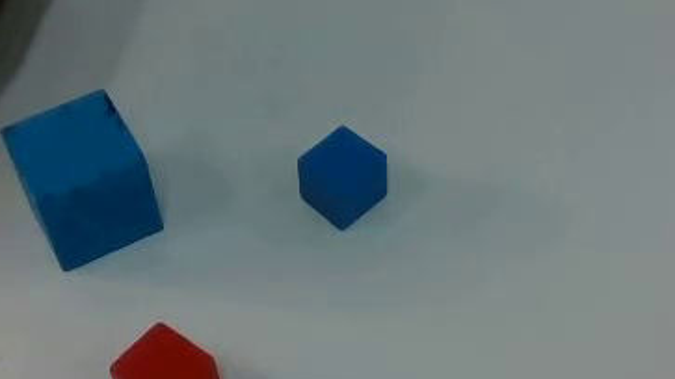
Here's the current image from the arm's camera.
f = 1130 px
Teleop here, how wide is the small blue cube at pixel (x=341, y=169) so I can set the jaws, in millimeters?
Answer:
roughly 39 millimeters
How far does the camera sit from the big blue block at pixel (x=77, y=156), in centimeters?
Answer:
47.6 centimeters or so.
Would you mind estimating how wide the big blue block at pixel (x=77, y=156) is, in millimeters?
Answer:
49 millimeters
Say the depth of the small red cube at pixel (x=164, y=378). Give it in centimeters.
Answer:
43.1 centimeters or so.
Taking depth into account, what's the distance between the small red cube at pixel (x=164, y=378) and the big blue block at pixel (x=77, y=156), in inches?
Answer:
Just about 4.2 inches.
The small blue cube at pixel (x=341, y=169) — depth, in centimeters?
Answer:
Somewhere near 49.4 centimeters.
